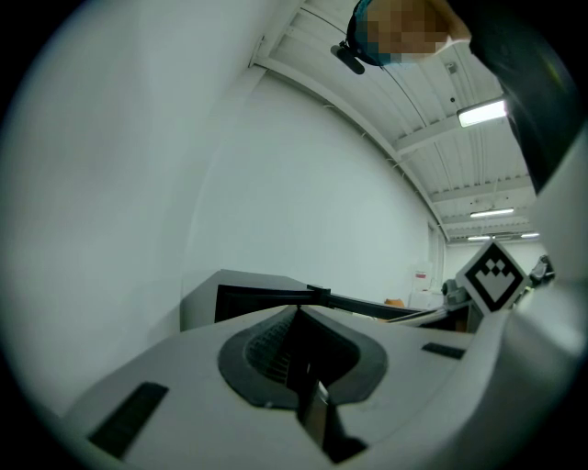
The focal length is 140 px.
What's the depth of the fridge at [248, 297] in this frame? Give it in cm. 39.3
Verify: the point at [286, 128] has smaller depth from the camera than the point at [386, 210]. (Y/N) Y
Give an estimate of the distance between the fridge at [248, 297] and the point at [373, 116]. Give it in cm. 235.3
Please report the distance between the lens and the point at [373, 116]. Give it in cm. 136.8
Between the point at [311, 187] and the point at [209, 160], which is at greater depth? point at [311, 187]
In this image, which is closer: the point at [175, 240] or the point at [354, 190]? point at [175, 240]
